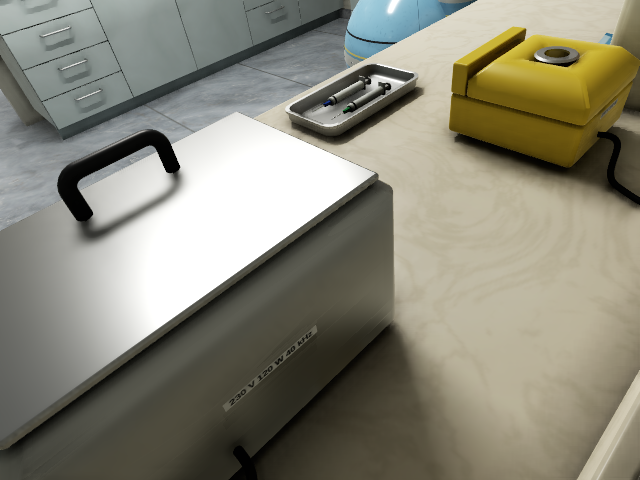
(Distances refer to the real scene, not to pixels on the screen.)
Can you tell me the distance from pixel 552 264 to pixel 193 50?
121.01 inches

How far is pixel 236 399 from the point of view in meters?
0.23

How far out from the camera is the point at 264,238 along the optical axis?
0.705 feet

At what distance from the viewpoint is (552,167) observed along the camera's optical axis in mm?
465

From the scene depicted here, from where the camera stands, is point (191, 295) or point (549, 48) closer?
point (191, 295)

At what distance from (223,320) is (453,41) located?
2.465 feet

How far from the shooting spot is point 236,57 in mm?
3232

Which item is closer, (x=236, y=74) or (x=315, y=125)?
(x=315, y=125)

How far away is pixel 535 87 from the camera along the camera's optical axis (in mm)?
429

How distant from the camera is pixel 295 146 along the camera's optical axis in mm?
277

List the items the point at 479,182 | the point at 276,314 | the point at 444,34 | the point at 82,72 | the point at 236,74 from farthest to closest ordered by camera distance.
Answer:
1. the point at 236,74
2. the point at 82,72
3. the point at 444,34
4. the point at 479,182
5. the point at 276,314

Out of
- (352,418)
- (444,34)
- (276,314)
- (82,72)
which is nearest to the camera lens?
(276,314)

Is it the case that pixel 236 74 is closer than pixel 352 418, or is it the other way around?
pixel 352 418

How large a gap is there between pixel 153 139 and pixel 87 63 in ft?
9.13

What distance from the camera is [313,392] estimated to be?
29.0 cm

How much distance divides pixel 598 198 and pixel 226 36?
3.13 m

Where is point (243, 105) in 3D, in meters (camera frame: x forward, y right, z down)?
(2.689, -0.487, -0.856)

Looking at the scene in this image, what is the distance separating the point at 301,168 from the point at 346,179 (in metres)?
0.03

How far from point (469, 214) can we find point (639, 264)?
145mm

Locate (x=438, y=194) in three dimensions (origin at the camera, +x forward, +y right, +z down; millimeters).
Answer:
(456, 128, -49)

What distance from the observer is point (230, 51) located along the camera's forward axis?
3113 mm

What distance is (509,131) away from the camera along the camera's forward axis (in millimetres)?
470

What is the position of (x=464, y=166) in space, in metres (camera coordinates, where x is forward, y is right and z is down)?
(0.487, 0.166, -0.085)
